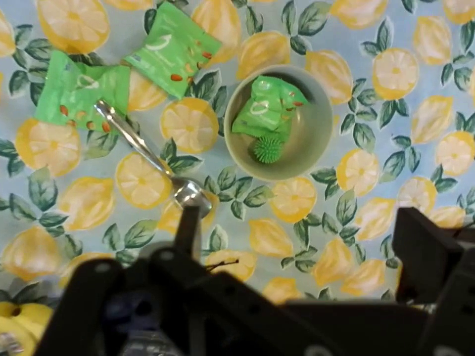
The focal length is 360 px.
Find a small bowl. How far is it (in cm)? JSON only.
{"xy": [312, 124], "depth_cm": 49.4}
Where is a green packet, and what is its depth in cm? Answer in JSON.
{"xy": [178, 50], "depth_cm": 44.5}
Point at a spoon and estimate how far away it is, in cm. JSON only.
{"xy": [189, 196], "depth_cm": 49.4}
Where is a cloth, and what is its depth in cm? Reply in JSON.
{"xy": [429, 67], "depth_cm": 55.4}
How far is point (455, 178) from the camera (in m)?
0.617
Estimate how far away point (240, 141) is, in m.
0.505
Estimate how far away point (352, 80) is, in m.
0.530
